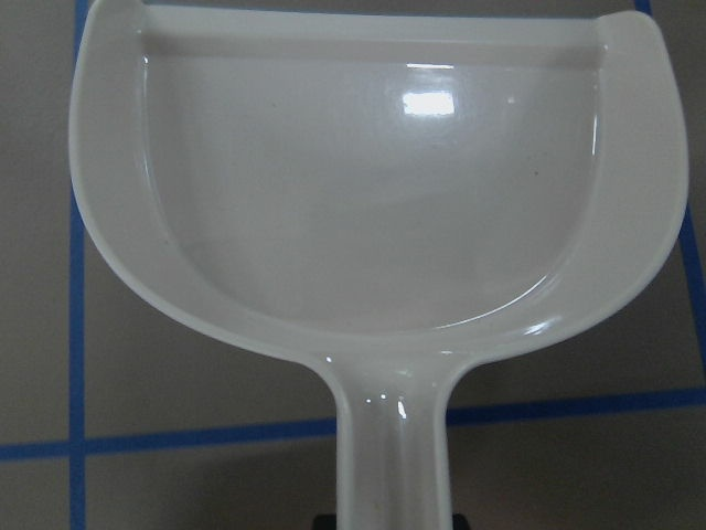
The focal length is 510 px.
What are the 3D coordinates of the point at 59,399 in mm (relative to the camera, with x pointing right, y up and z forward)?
(-193, -86, 335)

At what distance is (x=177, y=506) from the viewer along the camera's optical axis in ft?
1.060

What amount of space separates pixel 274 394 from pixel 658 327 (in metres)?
0.245

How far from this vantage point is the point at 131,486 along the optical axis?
12.81 inches

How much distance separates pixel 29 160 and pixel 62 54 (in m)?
0.082

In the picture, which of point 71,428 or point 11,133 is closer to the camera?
point 71,428

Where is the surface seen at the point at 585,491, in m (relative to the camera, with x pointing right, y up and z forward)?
(0.140, -0.135, 0.310)

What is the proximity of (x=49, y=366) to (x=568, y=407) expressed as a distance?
0.336m

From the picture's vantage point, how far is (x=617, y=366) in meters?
0.318

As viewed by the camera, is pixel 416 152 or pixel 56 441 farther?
pixel 56 441

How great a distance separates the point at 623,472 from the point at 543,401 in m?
0.062

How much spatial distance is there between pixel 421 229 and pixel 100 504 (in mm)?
272

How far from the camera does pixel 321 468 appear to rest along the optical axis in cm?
32.0

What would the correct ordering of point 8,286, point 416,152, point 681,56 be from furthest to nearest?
point 8,286
point 681,56
point 416,152

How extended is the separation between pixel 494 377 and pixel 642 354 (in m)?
0.093

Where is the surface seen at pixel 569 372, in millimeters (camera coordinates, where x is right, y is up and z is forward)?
(134, -65, 319)

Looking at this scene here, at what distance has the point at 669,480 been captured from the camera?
308mm

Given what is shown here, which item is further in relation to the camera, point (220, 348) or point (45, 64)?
point (45, 64)

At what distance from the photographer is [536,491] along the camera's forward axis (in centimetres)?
31.1

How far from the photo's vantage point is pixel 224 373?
0.331 meters

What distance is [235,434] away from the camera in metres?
0.326

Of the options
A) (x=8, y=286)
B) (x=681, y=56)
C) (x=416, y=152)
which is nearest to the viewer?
(x=416, y=152)

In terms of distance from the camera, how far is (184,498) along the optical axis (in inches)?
12.73
